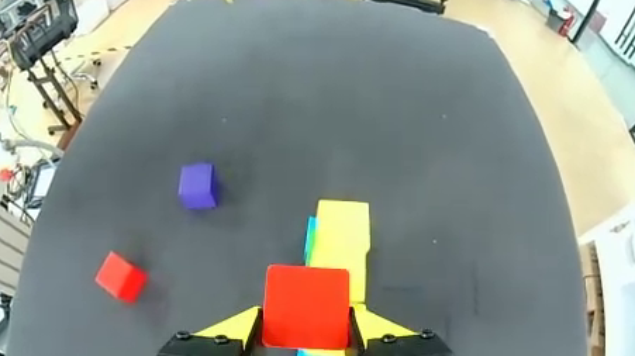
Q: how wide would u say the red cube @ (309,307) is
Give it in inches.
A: Approximately 1.2 inches.
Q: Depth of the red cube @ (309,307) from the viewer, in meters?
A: Approximately 0.097 meters.
